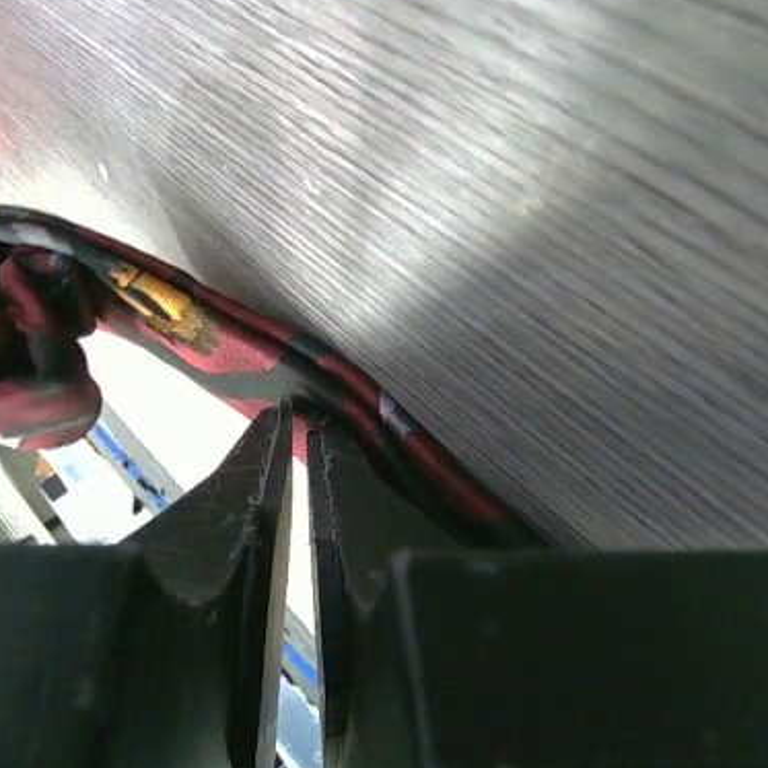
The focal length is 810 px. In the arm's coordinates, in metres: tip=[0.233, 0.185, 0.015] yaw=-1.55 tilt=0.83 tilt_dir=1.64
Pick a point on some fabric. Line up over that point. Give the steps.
Fabric: pixel (1, 373)
Going straight down, the gripper lands at: (298, 426)
Offset right in the picture ≈ -0.039 m
Offset up in the picture ≈ 0.010 m
Picture right, in the arm's axes = (cos(yaw), sin(yaw)) = (cos(-1.55), sin(-1.55)) = (0.021, -1.000)
Picture up, in the arm's axes = (-sin(yaw), cos(yaw)) = (1.000, 0.021)
Move = offset right × picture right + offset up × picture up = -0.039 × (0.021, -1.000) + 0.010 × (1.000, 0.021) = (0.009, 0.039) m
New position = tip + move = (0.233, 0.185) + (0.009, 0.039) = (0.242, 0.224) m
Distance to move = √(0.009² + 0.039²) = 0.040 m
Lined up already (within 0.02 m)? 0.040 ≥ 0.02, so no
